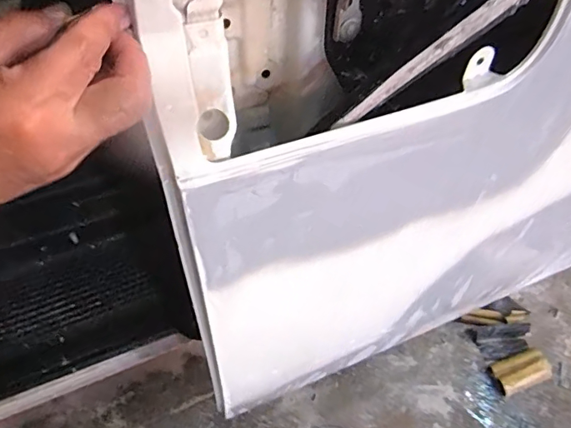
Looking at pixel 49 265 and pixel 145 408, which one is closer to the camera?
pixel 49 265

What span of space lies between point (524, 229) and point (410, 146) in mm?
322

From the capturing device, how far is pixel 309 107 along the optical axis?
0.434m

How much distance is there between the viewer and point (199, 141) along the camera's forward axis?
0.324m

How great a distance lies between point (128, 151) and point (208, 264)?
0.471m

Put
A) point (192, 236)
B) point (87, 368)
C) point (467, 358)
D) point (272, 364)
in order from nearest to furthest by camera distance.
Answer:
1. point (192, 236)
2. point (272, 364)
3. point (87, 368)
4. point (467, 358)

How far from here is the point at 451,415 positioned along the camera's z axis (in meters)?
1.181

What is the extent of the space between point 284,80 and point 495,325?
3.694 feet

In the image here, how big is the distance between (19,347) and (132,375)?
17.67 inches

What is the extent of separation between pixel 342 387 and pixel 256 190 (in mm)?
972

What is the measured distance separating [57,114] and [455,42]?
0.894 ft

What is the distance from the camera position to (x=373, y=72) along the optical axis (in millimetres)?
408

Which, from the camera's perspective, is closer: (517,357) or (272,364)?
(272,364)

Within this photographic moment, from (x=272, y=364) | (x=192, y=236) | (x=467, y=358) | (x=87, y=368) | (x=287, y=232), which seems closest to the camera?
(x=192, y=236)

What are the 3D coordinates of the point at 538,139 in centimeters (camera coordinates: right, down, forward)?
(25.5, -7.5, 47.8)

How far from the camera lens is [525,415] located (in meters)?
1.197

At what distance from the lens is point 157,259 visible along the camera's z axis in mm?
834

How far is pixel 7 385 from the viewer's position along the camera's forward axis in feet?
2.610

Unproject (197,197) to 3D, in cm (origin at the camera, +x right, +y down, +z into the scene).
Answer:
(-6.2, -1.1, 33.2)

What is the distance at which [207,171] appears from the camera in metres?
0.329

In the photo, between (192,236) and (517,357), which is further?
(517,357)

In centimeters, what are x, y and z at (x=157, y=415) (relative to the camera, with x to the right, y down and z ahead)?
(-30.5, 48.2, 113.7)

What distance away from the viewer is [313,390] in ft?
3.887
